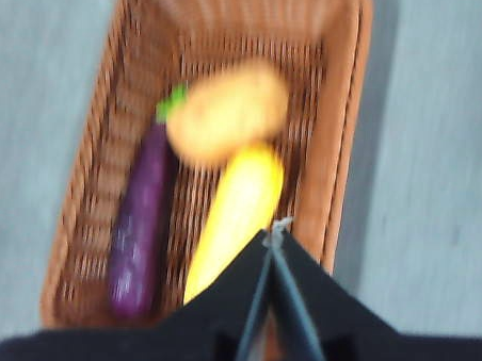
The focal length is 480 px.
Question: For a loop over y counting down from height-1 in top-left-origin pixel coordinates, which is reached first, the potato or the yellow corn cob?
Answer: the yellow corn cob

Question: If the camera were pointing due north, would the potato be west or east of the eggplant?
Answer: east

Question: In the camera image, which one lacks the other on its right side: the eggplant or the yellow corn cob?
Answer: the yellow corn cob

